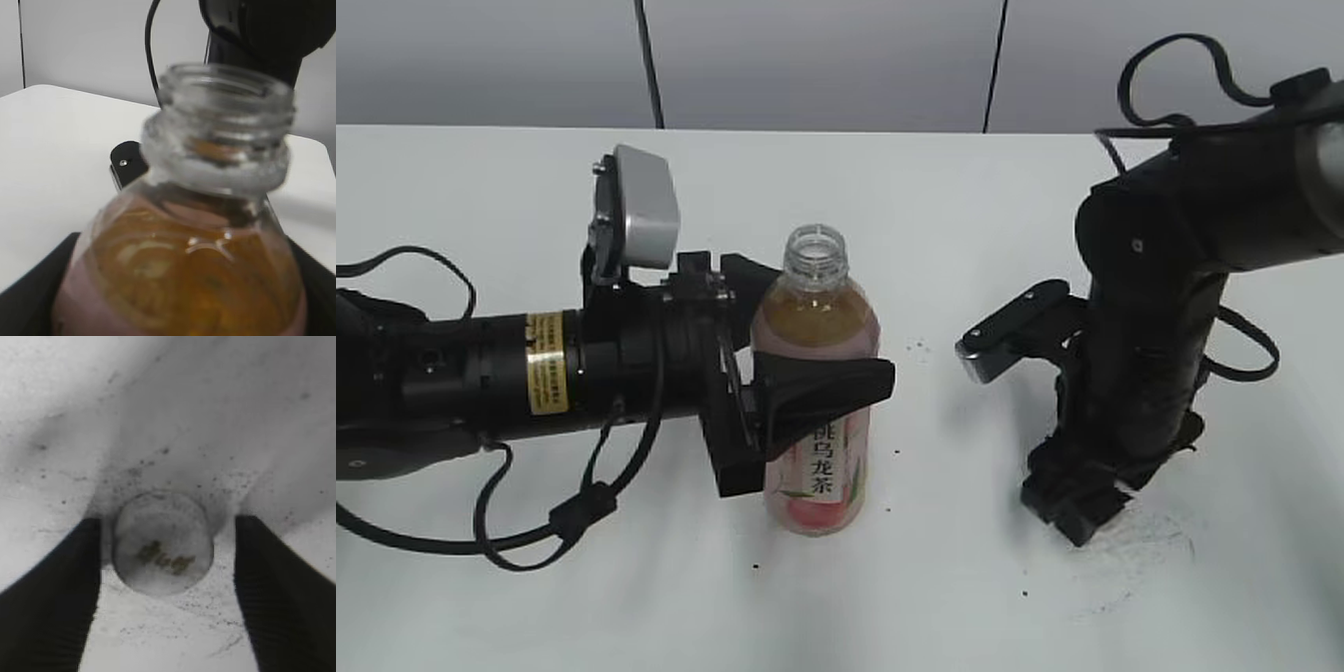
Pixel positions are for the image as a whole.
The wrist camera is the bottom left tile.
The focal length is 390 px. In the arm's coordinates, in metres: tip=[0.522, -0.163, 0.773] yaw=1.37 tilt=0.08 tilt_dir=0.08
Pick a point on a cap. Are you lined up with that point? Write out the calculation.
Cap: at (162, 543)
Going straight down, the gripper lands at: (169, 548)
Gap right in the image: about -0.003 m
Gap up in the image: about 0.013 m
Image right, in the arm's axes = (cos(yaw), sin(yaw)) = (cos(1.37), sin(1.37)) = (0.199, 0.980)
Image up, in the arm's axes = (-sin(yaw), cos(yaw)) = (-0.980, 0.199)
Move = gap right * image right + gap up * image up = -0.003 * (0.199, 0.980) + 0.013 * (-0.980, 0.199) = (-0.013, 0.000) m
Goal = tip + move = (0.522, -0.163) + (-0.013, 0.000) = (0.509, -0.163) m
Length of the move = sqrt((-0.013)^2 + 0.000^2) = 0.013 m
Lined up (within 0.02 m)? 0.013 < 0.02, so yes
